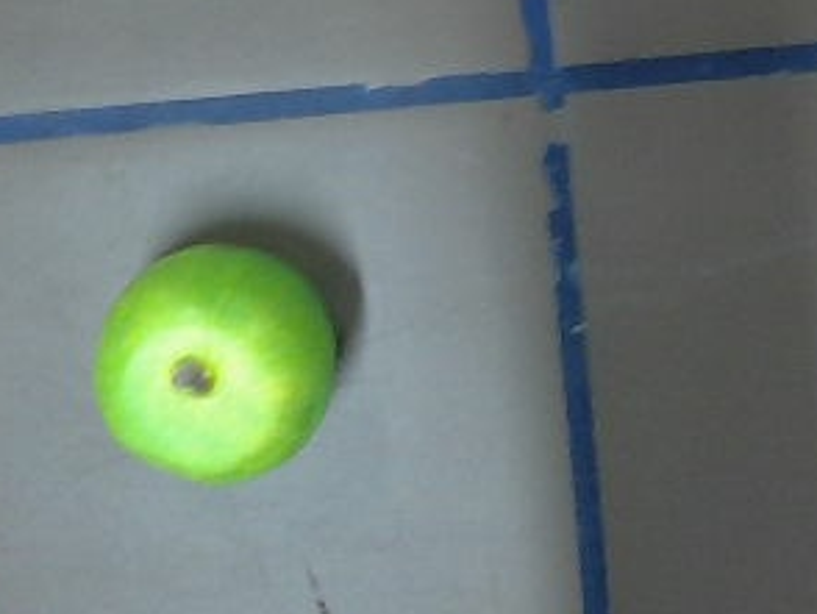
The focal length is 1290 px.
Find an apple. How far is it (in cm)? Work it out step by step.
Position in the image: (212, 368)
Endpoints: (175, 473), (259, 250)
Span in the image = √((259 - 175)² + (473 - 250)²) = 238 px
Actual span ≈ 7.8 cm
Depth = focal length · actual span / span in the image = 1290 · 7.8 / 238 = 42.3 cm
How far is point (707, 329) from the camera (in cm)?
46.4
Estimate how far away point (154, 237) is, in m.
0.465
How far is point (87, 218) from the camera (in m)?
0.464
